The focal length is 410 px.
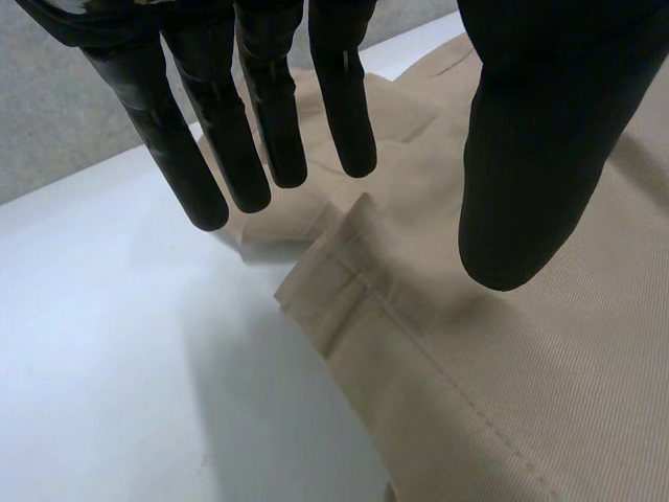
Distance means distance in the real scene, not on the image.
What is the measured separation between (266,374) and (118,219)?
28.9 cm

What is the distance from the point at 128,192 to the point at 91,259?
12.0cm

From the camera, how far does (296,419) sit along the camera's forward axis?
25.1cm

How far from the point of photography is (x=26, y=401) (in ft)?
1.00

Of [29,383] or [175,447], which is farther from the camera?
[29,383]

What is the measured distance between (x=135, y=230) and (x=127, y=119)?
0.26 metres

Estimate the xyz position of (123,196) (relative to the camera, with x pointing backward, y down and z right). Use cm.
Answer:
(-49.3, -7.1, -25.6)

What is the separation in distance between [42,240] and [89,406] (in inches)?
10.33

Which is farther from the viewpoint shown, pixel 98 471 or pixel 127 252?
pixel 127 252

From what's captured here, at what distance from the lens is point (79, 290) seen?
1.243ft

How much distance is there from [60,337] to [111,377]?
78 millimetres

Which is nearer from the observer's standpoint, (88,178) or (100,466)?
(100,466)

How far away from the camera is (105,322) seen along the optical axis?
0.34 metres

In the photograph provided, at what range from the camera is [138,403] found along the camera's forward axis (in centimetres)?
28.3

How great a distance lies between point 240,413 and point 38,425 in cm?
15.3

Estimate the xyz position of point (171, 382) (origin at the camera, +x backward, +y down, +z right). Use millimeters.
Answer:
(-289, 91, -116)

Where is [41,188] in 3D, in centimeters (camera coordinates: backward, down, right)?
(-57.8, -9.4, -41.8)

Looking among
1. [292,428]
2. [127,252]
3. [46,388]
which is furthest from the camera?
[127,252]

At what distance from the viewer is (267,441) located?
0.805 feet

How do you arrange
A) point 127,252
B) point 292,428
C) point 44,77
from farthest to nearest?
point 44,77 > point 127,252 > point 292,428

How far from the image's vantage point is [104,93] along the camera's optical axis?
0.57 meters

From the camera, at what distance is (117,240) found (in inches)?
16.73

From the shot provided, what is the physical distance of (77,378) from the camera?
0.31 meters
